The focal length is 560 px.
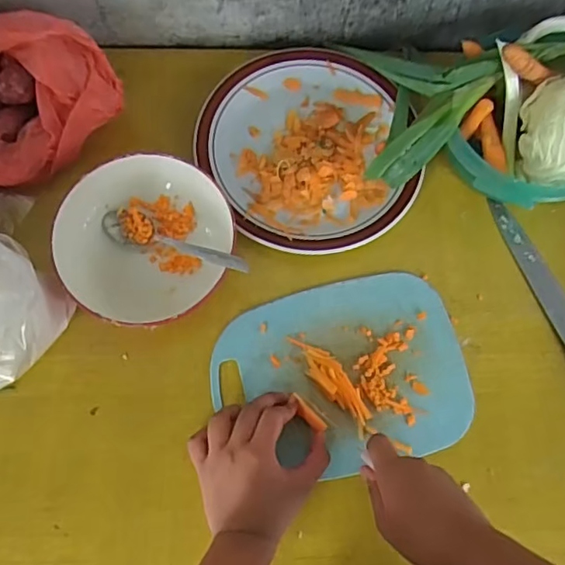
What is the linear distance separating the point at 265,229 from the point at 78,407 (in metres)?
0.253

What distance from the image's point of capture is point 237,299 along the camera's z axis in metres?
0.581

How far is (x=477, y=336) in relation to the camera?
0.574 metres

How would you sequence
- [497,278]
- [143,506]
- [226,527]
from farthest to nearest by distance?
[497,278] → [143,506] → [226,527]

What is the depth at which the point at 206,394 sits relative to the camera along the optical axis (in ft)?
1.841

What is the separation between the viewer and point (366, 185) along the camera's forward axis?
602mm

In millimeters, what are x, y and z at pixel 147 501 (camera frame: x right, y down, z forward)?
(-127, 207, 531)

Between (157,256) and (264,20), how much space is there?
29.7cm

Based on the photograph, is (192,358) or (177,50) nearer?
(192,358)

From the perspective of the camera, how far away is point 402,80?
0.601 meters

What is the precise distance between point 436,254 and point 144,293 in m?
0.313

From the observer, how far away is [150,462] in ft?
1.780

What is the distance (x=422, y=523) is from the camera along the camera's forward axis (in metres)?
0.442

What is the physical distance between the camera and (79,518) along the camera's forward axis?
52.1 centimetres

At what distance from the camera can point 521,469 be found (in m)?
0.540

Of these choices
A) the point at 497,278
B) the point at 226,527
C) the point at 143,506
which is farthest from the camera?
the point at 497,278

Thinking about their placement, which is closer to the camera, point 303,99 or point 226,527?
point 226,527

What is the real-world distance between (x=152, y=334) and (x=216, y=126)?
0.765 ft

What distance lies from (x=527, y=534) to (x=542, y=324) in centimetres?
20.1

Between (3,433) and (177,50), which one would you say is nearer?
(3,433)

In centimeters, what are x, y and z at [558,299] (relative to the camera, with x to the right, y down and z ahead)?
(28.6, 1.8, 58.4)

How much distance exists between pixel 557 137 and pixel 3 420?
59.3cm

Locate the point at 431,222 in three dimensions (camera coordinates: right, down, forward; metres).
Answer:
(0.167, -0.067, 0.628)
